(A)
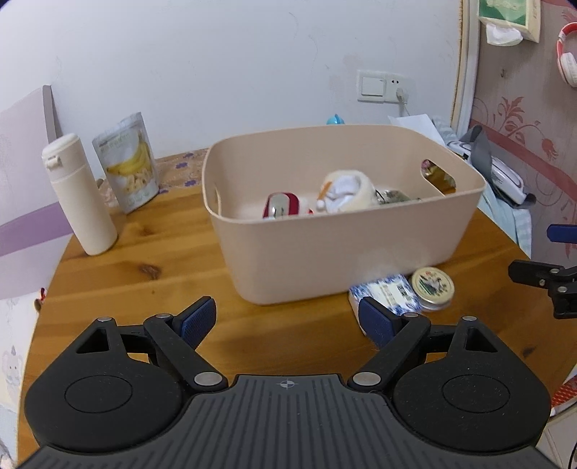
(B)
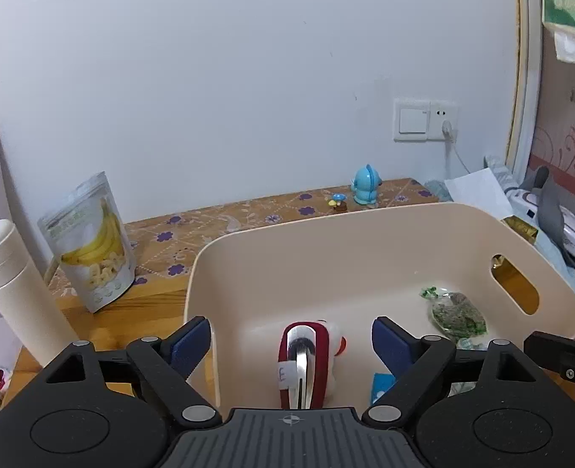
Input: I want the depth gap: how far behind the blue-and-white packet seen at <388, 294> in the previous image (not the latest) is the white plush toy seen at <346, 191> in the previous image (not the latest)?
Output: 10.5 centimeters
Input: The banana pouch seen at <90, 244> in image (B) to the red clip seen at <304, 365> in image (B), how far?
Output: 29.7 centimeters
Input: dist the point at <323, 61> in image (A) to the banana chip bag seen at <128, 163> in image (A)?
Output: 50.3 centimeters
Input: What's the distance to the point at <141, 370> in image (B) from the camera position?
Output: 7.4 centimeters
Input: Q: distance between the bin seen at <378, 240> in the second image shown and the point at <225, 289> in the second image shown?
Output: 15.9 centimeters
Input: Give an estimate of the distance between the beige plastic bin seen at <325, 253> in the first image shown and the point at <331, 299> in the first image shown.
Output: 8.2 centimeters
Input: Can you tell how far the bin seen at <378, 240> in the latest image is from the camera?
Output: 31.3 centimeters
